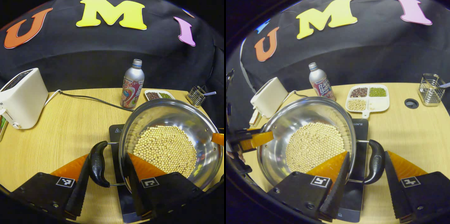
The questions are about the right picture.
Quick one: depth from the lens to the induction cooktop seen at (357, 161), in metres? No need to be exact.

around 0.19 metres

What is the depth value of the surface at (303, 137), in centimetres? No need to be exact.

around 24 centimetres

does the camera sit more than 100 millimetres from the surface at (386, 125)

yes

